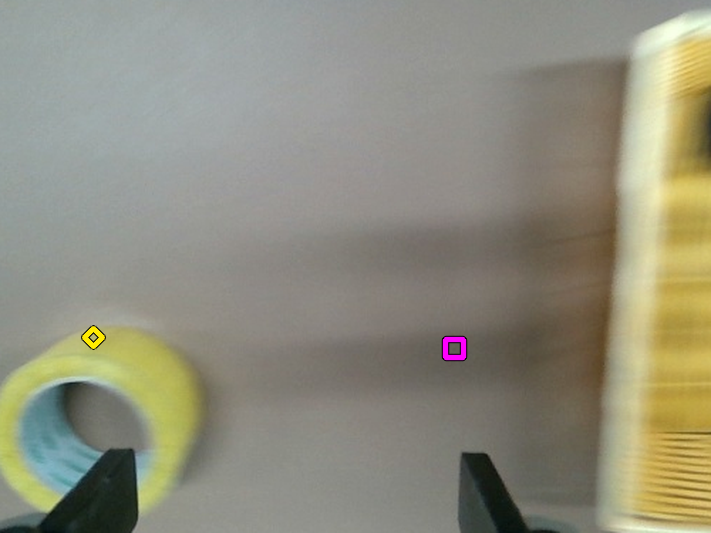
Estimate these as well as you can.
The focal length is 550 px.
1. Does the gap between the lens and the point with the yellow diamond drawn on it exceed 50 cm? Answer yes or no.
no
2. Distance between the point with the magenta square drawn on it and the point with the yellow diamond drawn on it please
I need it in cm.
Straight line: 22.2 cm.
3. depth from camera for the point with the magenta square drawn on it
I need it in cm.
About 35.2 cm from the camera.
